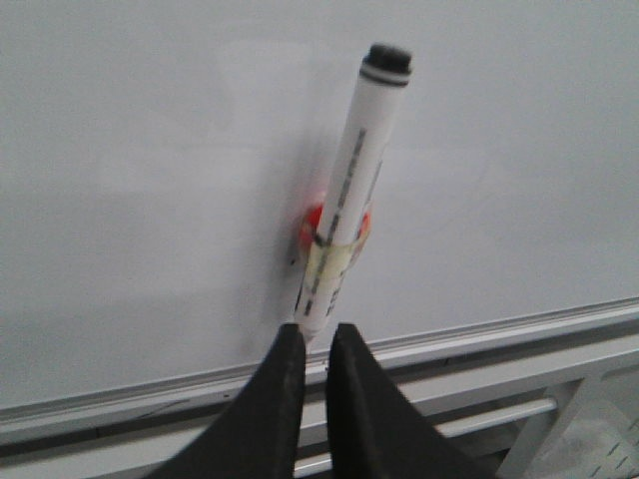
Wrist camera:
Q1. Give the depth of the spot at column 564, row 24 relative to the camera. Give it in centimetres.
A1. Approx. 18.4 centimeters

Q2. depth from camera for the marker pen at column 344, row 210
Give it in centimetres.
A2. Approx. 16.6 centimeters

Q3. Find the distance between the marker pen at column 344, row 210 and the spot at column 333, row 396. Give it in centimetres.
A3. Approx. 7.4 centimeters

